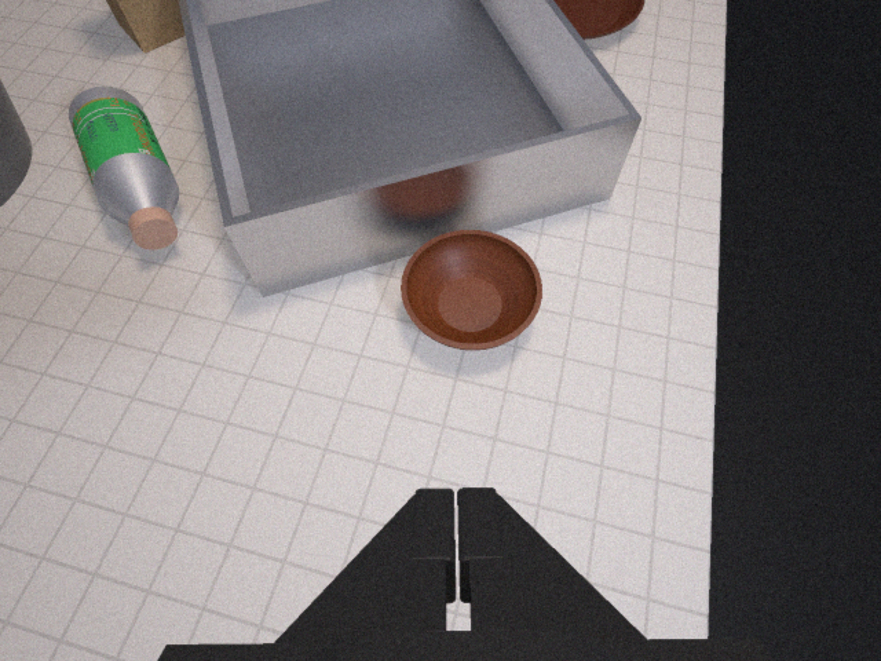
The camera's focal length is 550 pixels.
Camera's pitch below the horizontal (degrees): 62 deg
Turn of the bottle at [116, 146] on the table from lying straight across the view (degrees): 60 deg
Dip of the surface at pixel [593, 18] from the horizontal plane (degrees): 0 deg
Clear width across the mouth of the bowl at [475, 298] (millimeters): 89 mm
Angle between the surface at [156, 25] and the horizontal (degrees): 90 deg
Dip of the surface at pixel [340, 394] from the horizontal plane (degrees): 0 deg
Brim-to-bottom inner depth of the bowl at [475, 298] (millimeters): 24 mm
